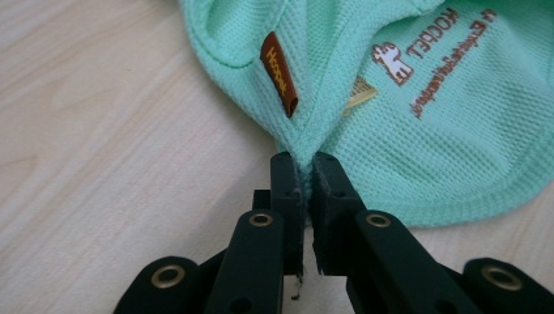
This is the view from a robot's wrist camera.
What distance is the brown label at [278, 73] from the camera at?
101 millimeters
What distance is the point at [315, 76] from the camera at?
112 millimeters
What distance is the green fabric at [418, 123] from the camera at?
121 millimeters
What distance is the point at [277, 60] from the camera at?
101 millimeters
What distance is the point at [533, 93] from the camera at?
136 millimeters
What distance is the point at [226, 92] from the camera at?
116 millimeters
